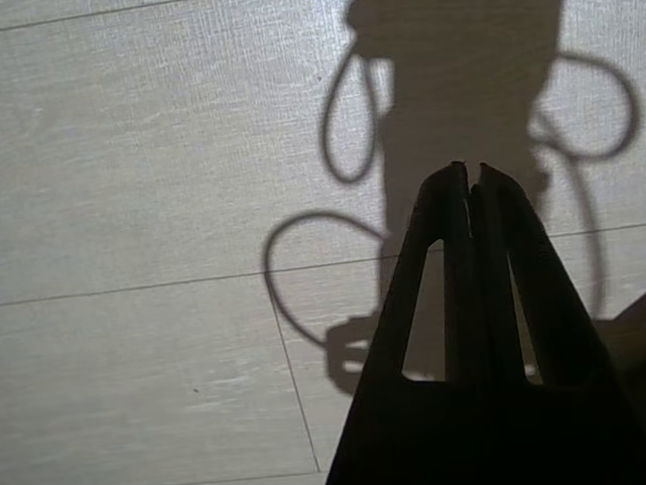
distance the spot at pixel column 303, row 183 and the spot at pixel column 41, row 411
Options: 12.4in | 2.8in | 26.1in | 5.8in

12.4in

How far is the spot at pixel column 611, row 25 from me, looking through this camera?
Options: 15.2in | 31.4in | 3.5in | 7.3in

15.2in

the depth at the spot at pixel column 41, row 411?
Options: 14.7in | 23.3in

23.3in

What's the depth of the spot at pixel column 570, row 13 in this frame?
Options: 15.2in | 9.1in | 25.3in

15.2in

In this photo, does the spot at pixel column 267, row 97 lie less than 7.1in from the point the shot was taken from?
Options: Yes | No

No

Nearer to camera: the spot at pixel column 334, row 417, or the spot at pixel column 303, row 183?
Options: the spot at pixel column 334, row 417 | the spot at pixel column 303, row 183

the spot at pixel column 303, row 183

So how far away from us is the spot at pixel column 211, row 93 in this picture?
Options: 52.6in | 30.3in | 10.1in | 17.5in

17.5in

